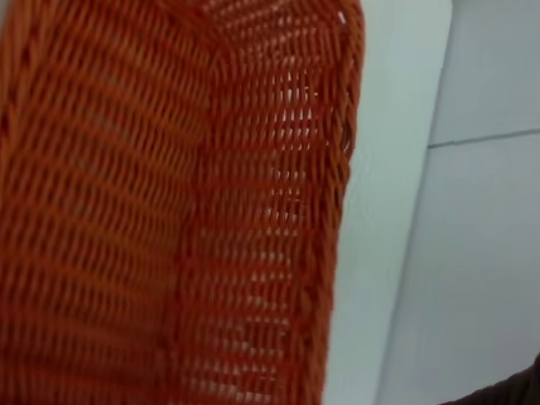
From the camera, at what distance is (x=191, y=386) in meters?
0.413

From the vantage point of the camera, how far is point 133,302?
1.311 feet

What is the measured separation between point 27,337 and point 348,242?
280mm

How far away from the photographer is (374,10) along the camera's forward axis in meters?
0.634

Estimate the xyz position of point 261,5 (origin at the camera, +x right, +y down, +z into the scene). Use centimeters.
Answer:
(-0.5, -11.4, 44.6)

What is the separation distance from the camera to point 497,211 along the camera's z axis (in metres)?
0.633

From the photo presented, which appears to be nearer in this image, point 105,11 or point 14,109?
point 14,109

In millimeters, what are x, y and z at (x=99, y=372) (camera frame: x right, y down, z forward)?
(-83, 83, 378)

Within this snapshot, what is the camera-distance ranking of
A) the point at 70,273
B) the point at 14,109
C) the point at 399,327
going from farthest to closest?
the point at 399,327 → the point at 70,273 → the point at 14,109

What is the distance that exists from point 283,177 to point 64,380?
160 millimetres

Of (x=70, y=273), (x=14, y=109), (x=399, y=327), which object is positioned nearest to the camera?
(x=14, y=109)

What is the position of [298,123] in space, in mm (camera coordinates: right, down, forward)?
(16, -46, 442)

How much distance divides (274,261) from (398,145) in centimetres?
26.4

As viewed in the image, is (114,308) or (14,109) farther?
(114,308)

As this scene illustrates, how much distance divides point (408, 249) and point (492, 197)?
0.084 meters

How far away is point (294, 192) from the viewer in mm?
429

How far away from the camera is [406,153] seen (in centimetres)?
65.9

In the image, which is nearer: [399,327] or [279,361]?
[279,361]

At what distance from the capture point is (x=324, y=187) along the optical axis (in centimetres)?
42.1

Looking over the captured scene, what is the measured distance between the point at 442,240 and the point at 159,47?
0.334m

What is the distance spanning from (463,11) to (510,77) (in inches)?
3.97

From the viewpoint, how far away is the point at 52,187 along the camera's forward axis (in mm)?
368

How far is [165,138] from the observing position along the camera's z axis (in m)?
0.428
